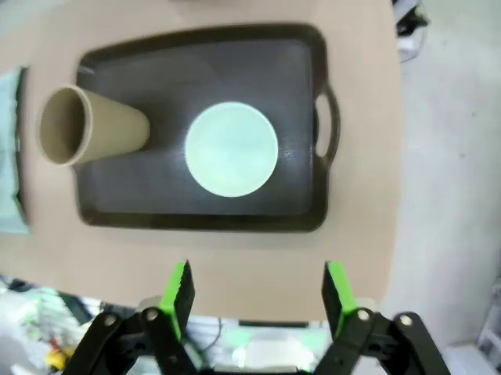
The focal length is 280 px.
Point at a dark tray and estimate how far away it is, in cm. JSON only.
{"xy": [267, 66], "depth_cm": 37.0}
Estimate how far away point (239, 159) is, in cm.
34.7
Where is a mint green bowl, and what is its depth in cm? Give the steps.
Location: (232, 144)
Opposite edges: (231, 101), (231, 197)
Apparent size = 197 − 101 = 96 px
Actual size ≈ 11.6 cm
Distance from the camera = focal length × actual size ÷ apparent size = 280 × 11.6 ÷ 96 = 33.8 cm
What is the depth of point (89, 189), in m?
0.420
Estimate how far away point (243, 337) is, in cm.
60.0
